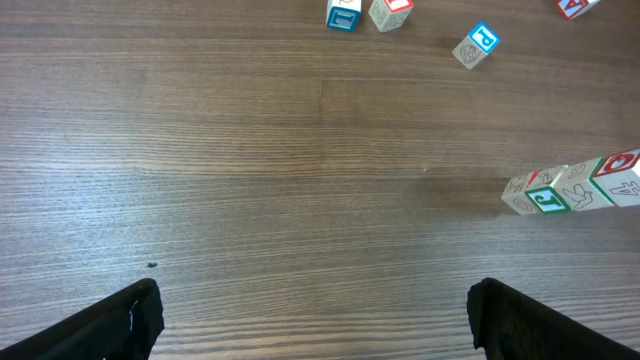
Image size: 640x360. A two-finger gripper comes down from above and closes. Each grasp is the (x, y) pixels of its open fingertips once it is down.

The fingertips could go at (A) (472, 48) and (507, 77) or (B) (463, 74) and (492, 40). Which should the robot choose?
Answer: B

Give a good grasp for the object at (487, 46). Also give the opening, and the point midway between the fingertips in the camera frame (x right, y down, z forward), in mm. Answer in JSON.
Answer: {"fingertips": [[454, 35], [488, 66]], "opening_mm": 52, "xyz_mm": [171, -147, 365]}

